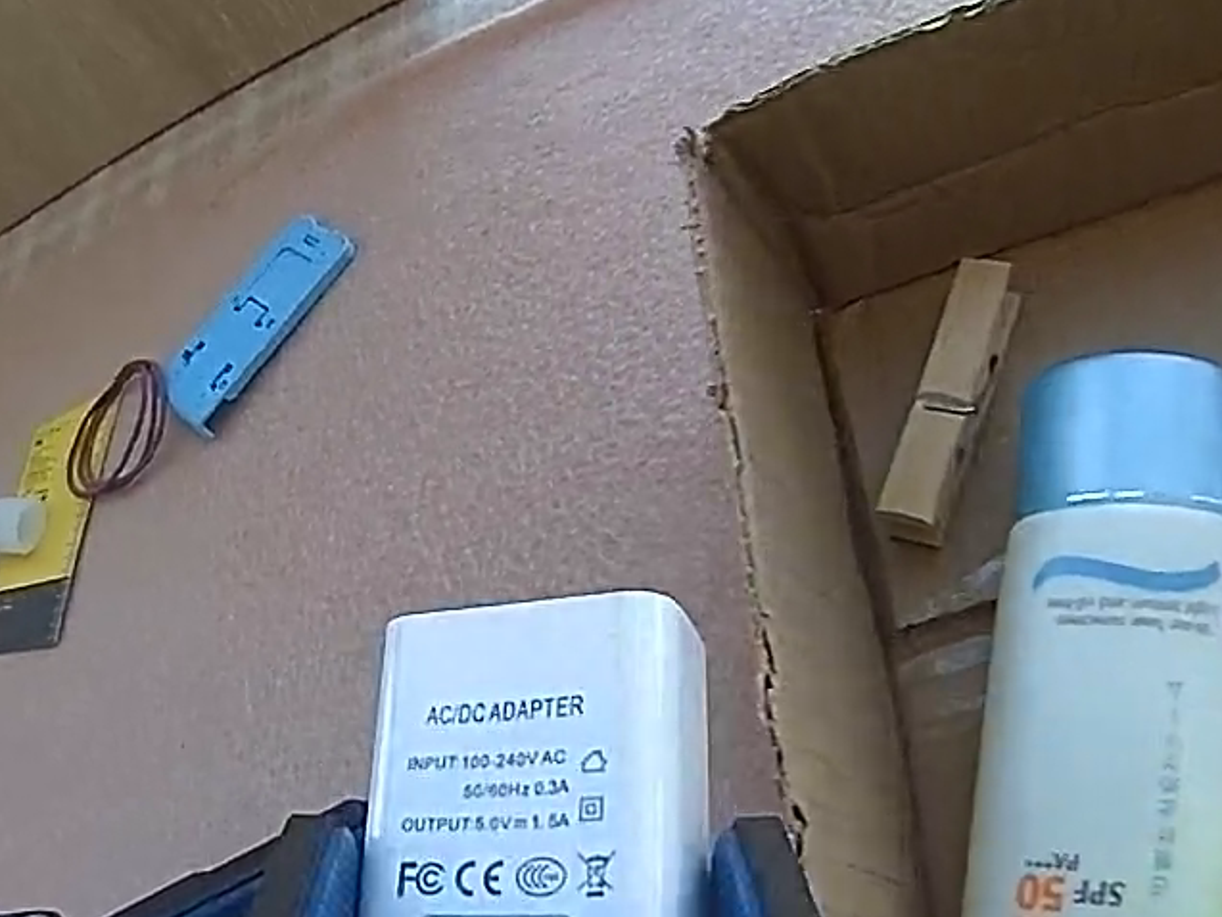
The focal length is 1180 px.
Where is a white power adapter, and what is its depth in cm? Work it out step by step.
Position in the image: (532, 816)
Edge pixels: (366, 805), (711, 821)
Span in the image = √((711 − 366)² + (821 − 805)²) = 345 px
Real span ≈ 3.6 cm
Depth = focal length × real span / span in the image = 1180 × 3.6 / 345 = 12.3 cm
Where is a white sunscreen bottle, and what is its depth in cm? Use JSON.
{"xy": [1107, 749], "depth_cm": 16.2}
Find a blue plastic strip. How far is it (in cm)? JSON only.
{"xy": [256, 323], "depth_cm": 36.7}
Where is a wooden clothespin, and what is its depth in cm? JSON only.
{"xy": [946, 405], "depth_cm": 21.5}
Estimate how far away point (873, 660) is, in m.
0.209
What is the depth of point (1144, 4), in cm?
18.5
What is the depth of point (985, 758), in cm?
17.9
